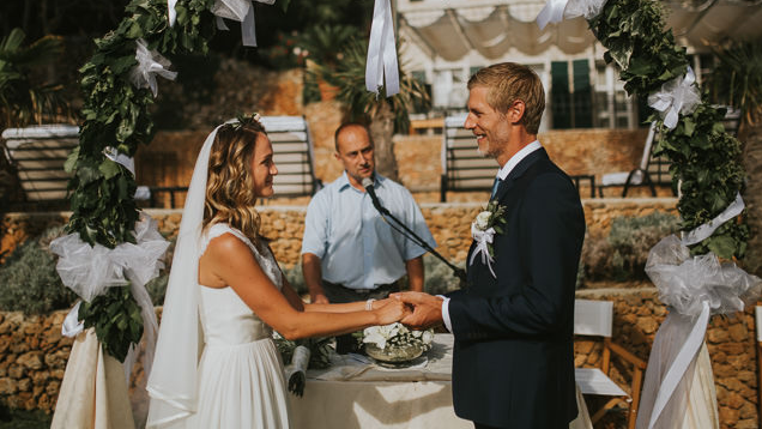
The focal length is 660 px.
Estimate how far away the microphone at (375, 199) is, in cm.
351.4
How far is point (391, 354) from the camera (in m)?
3.592
